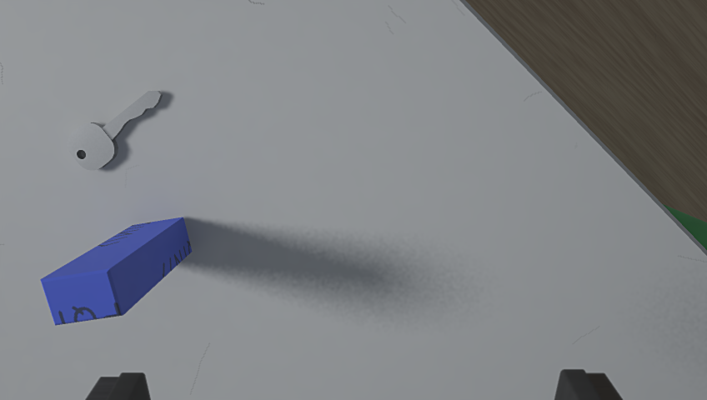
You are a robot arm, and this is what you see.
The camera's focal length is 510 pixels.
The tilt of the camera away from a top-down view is 13 degrees.
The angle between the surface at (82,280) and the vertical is 88 degrees.
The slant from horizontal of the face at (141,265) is 90 degrees.
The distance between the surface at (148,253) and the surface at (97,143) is 61 mm.
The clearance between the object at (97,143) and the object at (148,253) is 28 mm.
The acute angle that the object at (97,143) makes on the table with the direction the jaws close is 36 degrees.
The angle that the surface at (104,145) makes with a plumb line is 90 degrees.
